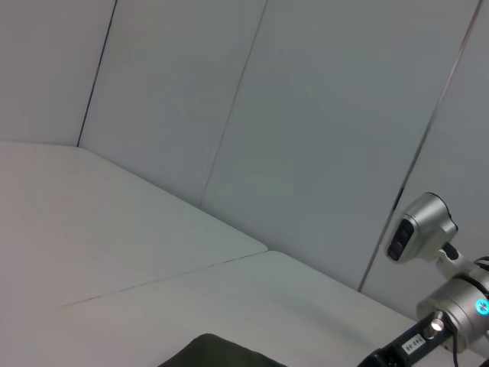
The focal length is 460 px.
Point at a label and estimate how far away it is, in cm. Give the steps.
Pixel: (416, 340)
Edges: (404, 350), (422, 337)
Apparent size = √((422 − 404)² + (350 − 337)²) = 22 px
Real size ≈ 2.3 cm
Depth = focal length × real size ÷ apparent size = 460 × 2.3 ÷ 22 = 48.1 cm
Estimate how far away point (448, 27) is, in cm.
77.0
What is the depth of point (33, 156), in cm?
96.3
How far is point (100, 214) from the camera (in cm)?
77.5
